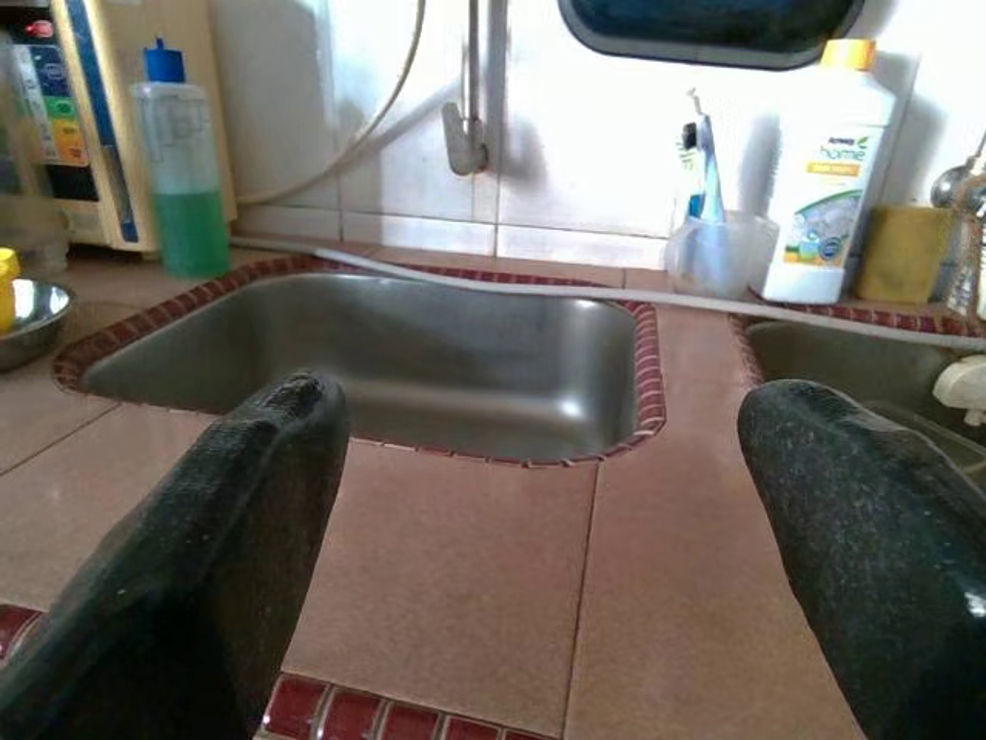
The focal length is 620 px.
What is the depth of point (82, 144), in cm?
56.0
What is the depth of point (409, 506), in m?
0.288
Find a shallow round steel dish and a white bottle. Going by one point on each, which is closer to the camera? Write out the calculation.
Shallow round steel dish: at (42, 304), depth ≈ 43.9 cm
White bottle: at (834, 130), depth ≈ 51.2 cm
Comparison: 43.9 < 51.2
Closer: shallow round steel dish
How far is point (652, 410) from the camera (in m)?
0.384
